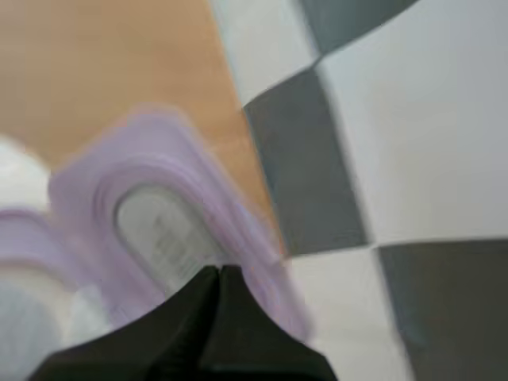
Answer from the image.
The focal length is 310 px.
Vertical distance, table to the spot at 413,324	0.094m
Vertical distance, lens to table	0.202m
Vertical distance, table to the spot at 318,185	0.044m
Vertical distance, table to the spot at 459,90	0.158m
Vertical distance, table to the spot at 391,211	0.098m
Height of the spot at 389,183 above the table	0.102m
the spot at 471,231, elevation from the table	0.146m
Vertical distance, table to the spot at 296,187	0.022m
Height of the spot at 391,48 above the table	0.128m
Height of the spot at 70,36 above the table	0.000m
